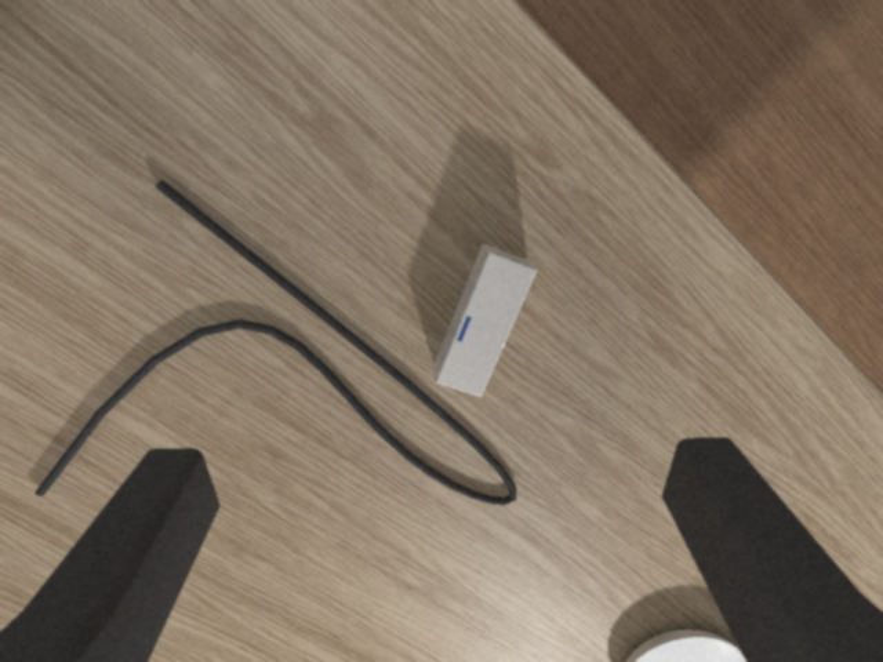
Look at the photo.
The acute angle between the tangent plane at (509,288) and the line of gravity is 90°.
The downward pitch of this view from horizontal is 71°.
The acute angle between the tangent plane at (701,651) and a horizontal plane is 0°.
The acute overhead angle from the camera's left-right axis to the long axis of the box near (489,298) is 69°.
